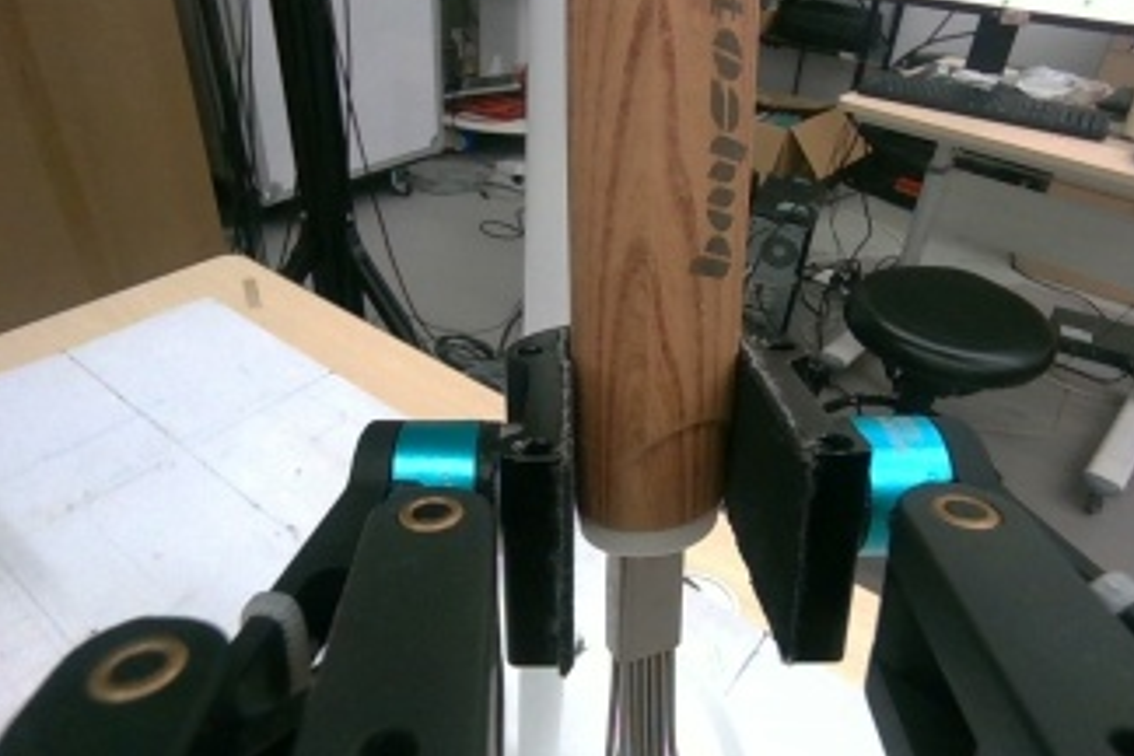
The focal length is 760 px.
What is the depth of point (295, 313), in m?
0.728
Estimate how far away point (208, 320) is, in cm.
69.3
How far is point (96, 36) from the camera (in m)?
1.648
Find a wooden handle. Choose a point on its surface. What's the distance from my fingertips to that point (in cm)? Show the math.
Where the fingertips would meet: pixel (629, 422), depth ~ 11.2 cm
Wooden handle: pixel (666, 5), depth ~ 8.3 cm
Ahead = object depth - fingertip depth = 8.3 - 11.2 = -2.9 cm
Right of the fingertips ~ 0.2 cm
Down from the fingertips ~ -4.8 cm
Distance = sqrt(ahead**2 + right**2 + down**2) = sqrt((-2.9)**2 + 0.2**2 + (-4.8)**2) = 5.6 cm
